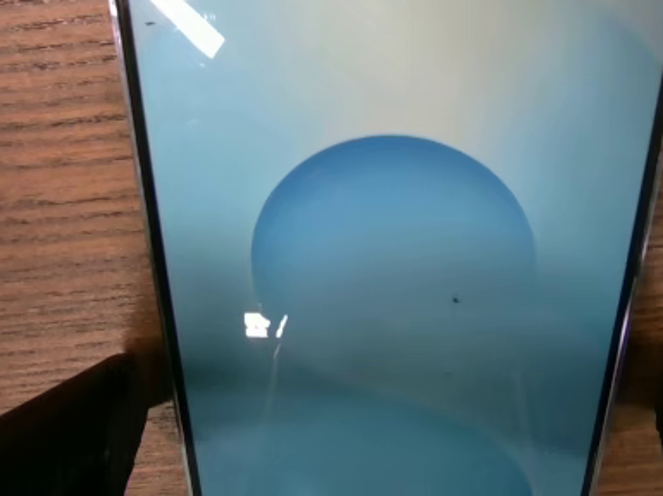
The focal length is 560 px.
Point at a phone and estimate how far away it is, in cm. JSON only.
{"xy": [400, 73], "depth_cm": 7.5}
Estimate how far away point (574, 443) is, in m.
0.099
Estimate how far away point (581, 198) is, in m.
0.082
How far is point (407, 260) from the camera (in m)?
0.085
